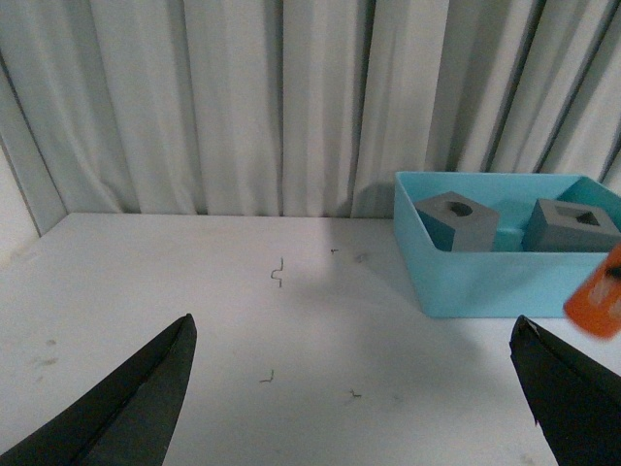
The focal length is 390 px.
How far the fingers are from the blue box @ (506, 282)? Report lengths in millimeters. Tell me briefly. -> Around 402 mm, I'd say.
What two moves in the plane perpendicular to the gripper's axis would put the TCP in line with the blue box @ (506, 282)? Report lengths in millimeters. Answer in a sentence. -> The sideways and vertical offset from the gripper's axis to the blue box @ (506, 282) is 215 mm to the right and 194 mm down.
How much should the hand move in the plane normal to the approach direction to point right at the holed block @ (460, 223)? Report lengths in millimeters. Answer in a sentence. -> It's 189 mm to the right and 167 mm down in the gripper's frame.
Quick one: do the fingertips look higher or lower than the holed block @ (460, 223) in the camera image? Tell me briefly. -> The fingertips are lower in the camera image.
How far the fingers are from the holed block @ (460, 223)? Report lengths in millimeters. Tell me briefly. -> Around 449 mm, I'd say.
